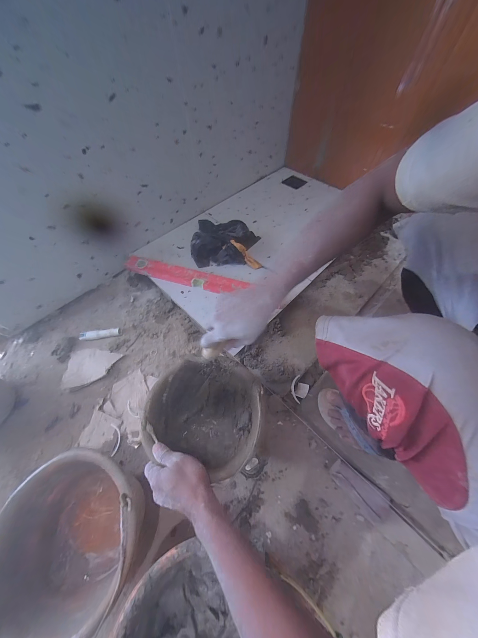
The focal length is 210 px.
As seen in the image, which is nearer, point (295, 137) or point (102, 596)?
point (102, 596)

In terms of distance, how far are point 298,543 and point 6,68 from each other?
1.148 meters

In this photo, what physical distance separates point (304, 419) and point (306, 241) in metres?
0.675

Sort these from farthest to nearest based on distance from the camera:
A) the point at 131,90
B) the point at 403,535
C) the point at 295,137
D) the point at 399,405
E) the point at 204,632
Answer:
the point at 295,137 > the point at 131,90 > the point at 403,535 > the point at 204,632 > the point at 399,405

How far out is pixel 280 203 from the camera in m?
1.014

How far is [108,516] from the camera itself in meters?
0.458

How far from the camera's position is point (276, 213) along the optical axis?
3.198 ft

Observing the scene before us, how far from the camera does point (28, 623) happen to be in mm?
324

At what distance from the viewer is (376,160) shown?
1.067 m

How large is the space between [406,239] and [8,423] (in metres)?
1.166

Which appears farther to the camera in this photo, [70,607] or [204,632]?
[70,607]

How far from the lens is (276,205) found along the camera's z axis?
100.6 centimetres

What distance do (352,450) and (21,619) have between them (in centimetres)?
65.6

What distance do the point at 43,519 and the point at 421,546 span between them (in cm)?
77.6

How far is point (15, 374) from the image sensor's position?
2.218ft

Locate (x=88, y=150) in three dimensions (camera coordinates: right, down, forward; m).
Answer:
(-0.417, -0.466, 0.576)

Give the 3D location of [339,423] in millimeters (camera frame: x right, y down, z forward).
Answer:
(248, 257, 515)

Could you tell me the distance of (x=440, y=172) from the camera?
225 millimetres

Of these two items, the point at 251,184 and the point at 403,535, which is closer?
the point at 403,535

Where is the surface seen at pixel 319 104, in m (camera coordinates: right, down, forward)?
(0.343, -0.919, 0.892)

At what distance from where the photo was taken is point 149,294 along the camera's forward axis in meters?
0.826

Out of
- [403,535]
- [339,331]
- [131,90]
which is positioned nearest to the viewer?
[339,331]

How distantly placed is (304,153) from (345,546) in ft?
5.042
